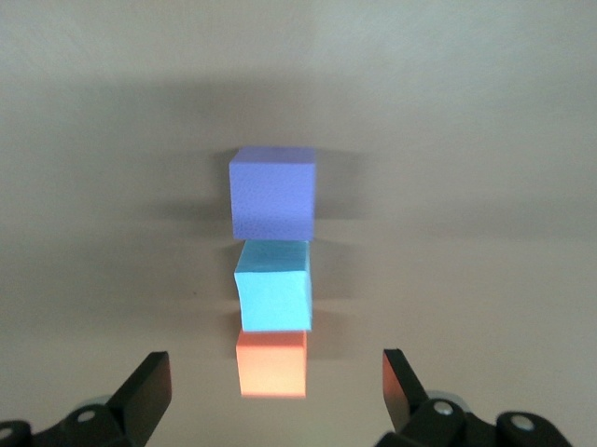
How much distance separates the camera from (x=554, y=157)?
0.300 metres

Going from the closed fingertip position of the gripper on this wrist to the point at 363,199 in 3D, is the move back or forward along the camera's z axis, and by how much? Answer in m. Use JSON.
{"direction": "forward", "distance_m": 0.161}

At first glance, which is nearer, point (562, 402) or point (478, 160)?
point (478, 160)

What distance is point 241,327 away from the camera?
39.1cm

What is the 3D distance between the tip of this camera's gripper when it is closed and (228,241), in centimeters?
20.0

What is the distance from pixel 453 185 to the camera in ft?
1.033

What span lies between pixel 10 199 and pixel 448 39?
409 mm

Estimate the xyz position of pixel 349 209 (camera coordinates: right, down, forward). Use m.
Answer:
(0.044, -0.014, 0.330)

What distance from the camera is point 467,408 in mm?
423

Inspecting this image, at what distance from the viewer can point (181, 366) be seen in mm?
418

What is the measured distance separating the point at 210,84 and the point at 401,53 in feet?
0.498

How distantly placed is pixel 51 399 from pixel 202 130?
0.405 m

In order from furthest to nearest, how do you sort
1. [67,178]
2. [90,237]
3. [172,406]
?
[172,406]
[90,237]
[67,178]

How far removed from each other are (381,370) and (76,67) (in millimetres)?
417

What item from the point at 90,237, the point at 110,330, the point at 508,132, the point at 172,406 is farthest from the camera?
the point at 172,406

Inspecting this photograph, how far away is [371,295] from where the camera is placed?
1.205ft

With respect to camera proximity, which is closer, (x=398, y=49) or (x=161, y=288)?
(x=398, y=49)

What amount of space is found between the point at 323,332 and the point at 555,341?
0.245 meters

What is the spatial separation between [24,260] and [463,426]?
42.5 cm

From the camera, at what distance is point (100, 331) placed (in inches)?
15.82

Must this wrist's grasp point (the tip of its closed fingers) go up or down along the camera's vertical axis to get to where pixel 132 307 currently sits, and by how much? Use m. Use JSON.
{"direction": "down", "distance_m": 0.030}

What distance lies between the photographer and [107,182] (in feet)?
1.080

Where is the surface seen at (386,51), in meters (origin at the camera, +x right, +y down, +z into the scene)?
(0.065, -0.132, 0.274)

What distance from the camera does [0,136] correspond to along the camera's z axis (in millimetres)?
315

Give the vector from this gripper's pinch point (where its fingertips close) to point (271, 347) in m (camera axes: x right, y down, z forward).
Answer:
(-0.015, 0.052, 0.164)

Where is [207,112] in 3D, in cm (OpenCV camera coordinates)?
(-7.8, -9.4, 29.9)

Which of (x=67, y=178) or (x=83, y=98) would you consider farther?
(x=67, y=178)
